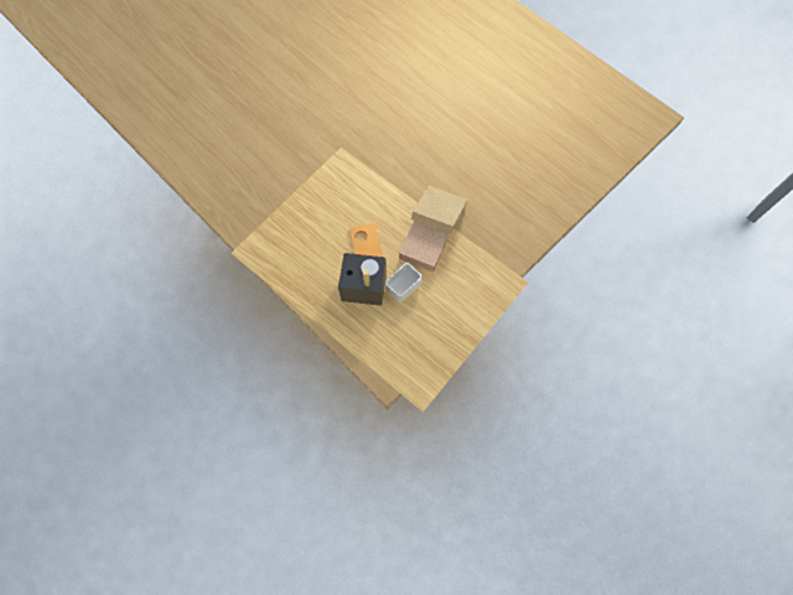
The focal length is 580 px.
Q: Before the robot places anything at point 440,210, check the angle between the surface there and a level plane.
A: 23°
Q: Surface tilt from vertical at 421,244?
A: 90°
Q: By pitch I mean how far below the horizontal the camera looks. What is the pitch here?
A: 68°
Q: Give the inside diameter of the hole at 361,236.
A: 1 in
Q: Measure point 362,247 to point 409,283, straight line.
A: 5 in
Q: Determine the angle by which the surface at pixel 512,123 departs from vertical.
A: 90°
